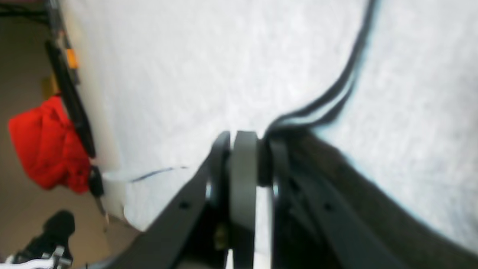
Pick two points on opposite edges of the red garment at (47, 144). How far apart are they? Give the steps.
Physical size: about 48.9 cm
Edges: (30, 110), (68, 187)
Apparent size = sqrt((68 - 30)^2 + (187 - 110)^2) = 86 px
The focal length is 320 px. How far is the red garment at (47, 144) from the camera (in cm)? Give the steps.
Depth = focal length * physical size / apparent size = 320 * 48.9 / 86 = 182.0 cm
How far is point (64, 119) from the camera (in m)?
1.743
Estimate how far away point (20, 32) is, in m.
2.842
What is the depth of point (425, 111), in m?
0.084
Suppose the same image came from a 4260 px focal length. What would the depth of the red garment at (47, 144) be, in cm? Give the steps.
Depth = focal length * physical size / apparent size = 4260 * 48.9 / 86 = 2422.3 cm
